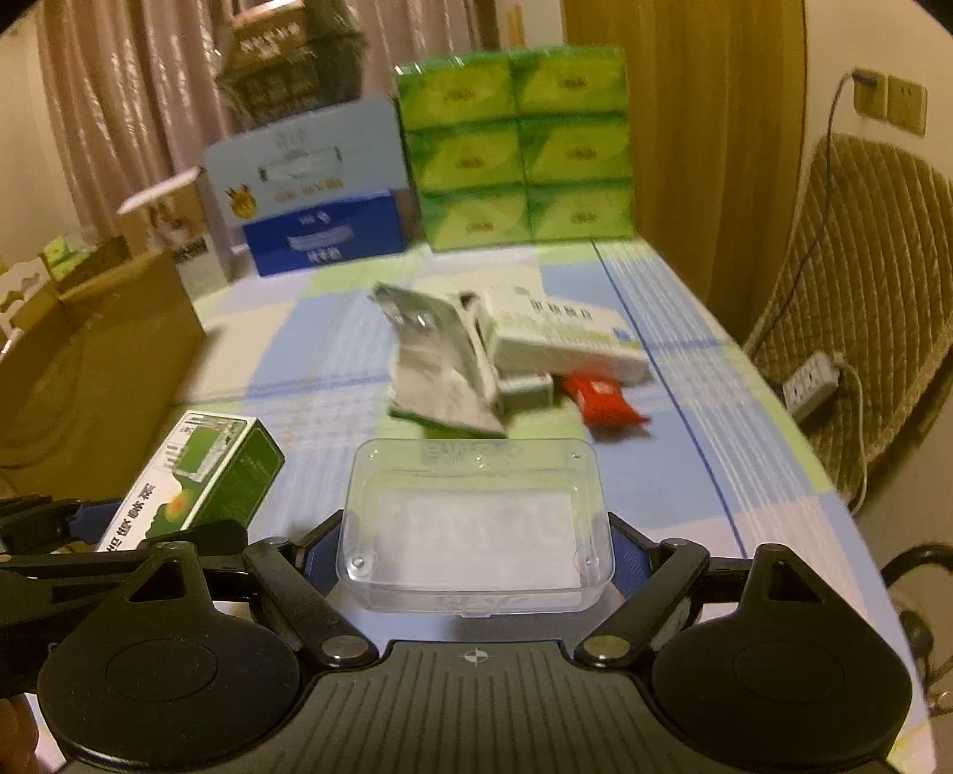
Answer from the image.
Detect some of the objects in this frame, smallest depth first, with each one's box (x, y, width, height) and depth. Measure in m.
1. red packet: [562, 375, 88, 54]; 0.284 m
2. small white box: [476, 291, 173, 92]; 0.295 m
3. green tissue pack: [510, 46, 118, 69]; 0.387 m
4. green tissue pack: [395, 52, 120, 78]; 0.404 m
5. green tissue pack: [519, 114, 113, 71]; 0.446 m
6. light blue box: [205, 95, 204, 131]; 0.464 m
7. green tissue pack: [406, 121, 118, 73]; 0.465 m
8. brown cardboard box: [117, 167, 114, 131]; 0.483 m
9. green tissue pack: [528, 181, 107, 60]; 0.495 m
10. green tissue pack: [421, 187, 109, 64]; 0.514 m
11. dark blue box: [242, 191, 164, 85]; 0.538 m
12. white power strip: [783, 351, 57, 71]; 0.586 m

